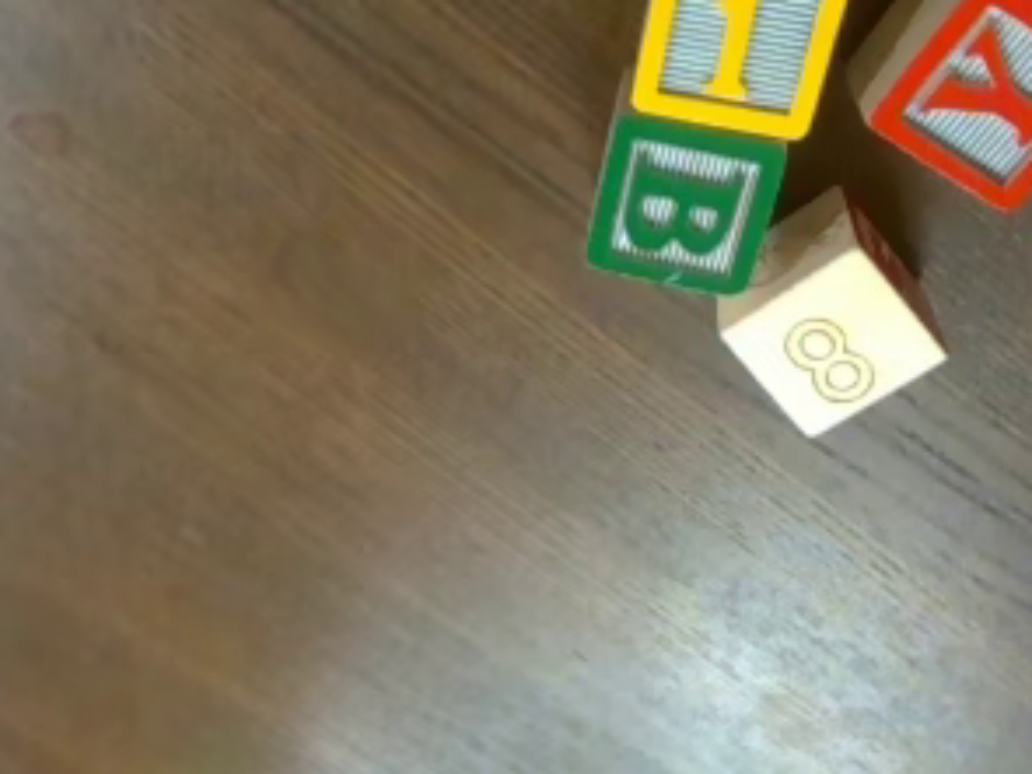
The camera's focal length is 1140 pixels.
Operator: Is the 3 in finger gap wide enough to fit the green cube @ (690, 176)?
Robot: yes
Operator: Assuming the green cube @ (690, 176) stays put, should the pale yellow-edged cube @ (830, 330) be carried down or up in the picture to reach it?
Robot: up
